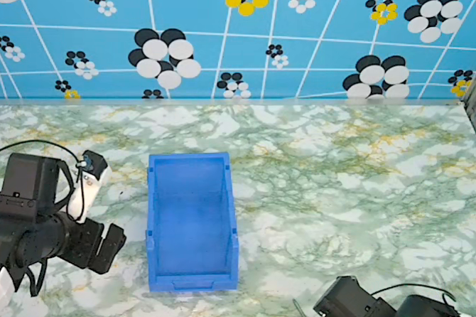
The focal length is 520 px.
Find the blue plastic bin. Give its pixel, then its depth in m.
(190, 217), 1.027 m
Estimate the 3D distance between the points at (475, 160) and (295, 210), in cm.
42.2
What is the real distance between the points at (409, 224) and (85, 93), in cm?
77.1
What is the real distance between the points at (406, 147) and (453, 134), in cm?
11.9
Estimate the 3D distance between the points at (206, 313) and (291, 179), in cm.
33.9
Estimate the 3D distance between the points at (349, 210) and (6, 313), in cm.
66.9
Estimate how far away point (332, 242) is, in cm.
99.4
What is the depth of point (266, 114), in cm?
120.5
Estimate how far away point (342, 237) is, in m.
1.000
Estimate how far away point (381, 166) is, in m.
1.107
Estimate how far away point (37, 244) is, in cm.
56.6
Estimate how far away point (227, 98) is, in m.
1.264
